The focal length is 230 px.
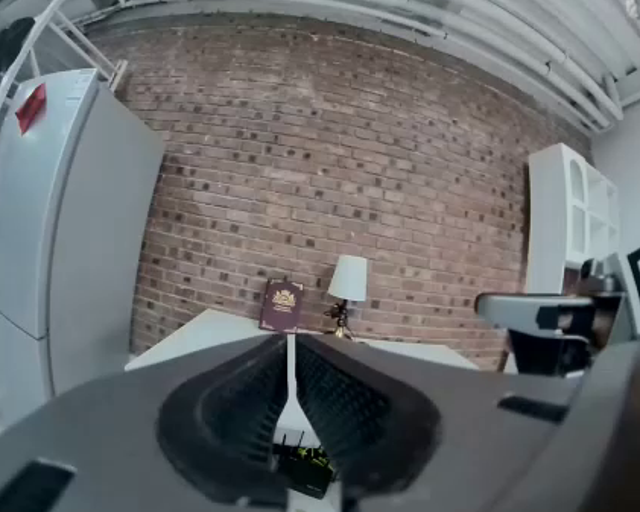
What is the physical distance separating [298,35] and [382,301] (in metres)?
1.562

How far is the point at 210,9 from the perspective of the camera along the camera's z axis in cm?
87.2

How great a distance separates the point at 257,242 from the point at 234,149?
0.475 meters

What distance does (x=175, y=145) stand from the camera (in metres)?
0.937

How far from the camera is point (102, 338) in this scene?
0.701m

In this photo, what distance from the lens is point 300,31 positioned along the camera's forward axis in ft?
3.174

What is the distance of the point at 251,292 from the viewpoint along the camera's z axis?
1.041 m

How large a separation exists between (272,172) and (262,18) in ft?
3.500

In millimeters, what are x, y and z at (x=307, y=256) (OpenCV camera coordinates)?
(-55, 1, 1062)

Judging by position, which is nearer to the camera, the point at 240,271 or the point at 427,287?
the point at 240,271

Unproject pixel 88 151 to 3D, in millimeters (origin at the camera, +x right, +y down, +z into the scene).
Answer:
(-711, -302, 446)

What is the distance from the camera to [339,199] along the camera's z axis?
106.2cm

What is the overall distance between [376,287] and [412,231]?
33.0 cm

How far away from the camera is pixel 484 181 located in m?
1.157

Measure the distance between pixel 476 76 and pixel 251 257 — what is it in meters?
1.827

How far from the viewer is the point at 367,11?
851 millimetres

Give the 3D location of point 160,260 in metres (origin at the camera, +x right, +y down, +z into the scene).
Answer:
(-0.781, 0.045, 0.973)

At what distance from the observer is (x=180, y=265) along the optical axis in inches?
38.92

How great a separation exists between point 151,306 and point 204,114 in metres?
1.043

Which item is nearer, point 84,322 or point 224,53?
point 84,322

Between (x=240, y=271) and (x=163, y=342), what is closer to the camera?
(x=163, y=342)
